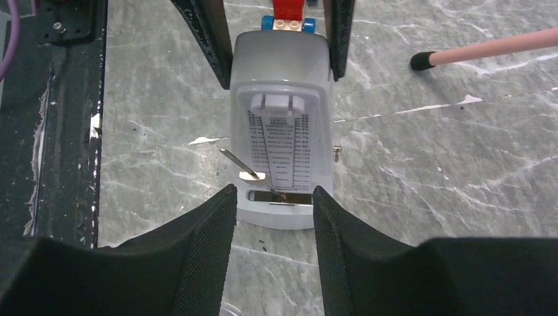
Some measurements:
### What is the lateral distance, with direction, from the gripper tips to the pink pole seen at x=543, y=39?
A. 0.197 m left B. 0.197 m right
B

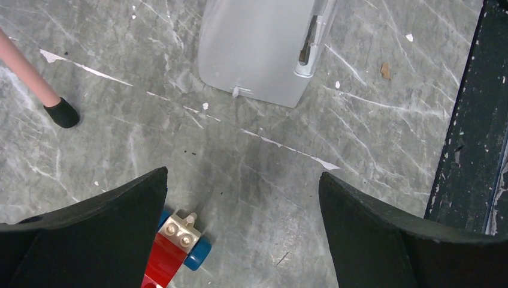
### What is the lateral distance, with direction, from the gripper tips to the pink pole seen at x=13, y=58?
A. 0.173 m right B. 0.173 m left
B

